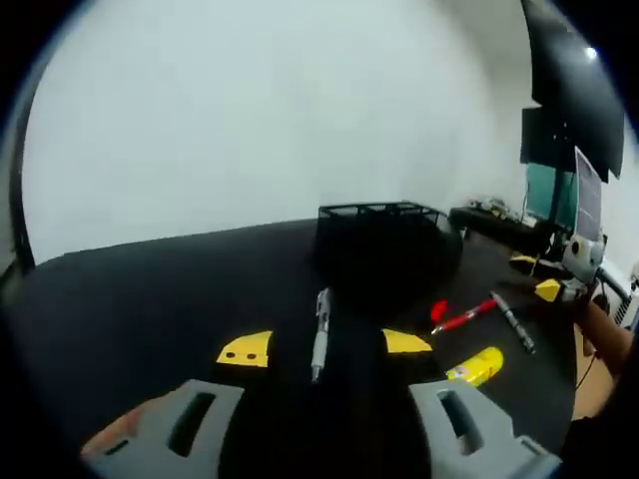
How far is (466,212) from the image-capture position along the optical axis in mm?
1061

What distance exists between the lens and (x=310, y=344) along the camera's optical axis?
176mm

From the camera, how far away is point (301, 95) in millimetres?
458

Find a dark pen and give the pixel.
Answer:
[514,322]

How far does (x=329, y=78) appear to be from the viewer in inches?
18.72

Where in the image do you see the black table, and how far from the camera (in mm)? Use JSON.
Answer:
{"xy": [150, 289], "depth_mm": 211}

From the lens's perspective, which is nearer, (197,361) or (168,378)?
(168,378)

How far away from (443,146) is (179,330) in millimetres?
1171

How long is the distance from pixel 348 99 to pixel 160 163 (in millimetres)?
540

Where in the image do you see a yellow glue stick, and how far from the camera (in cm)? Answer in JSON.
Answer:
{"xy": [476, 366], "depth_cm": 11.1}

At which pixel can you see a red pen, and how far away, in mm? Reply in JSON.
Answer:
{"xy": [464, 316], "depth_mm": 200}

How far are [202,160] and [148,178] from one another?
13.6 centimetres

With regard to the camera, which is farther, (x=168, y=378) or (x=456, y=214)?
(x=456, y=214)

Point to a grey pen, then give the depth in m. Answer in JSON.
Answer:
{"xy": [319, 334], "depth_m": 0.179}

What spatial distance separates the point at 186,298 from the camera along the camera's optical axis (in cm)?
21.2

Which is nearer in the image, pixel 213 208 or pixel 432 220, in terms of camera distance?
pixel 432 220

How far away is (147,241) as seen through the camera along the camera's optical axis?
357mm

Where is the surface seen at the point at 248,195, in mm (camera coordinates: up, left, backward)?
(111, 185, -486)

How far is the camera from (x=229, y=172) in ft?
1.439

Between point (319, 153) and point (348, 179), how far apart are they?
13.5cm

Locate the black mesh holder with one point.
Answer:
[384, 235]

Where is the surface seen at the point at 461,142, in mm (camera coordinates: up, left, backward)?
(578, -811, -948)

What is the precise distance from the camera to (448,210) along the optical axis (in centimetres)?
107.9
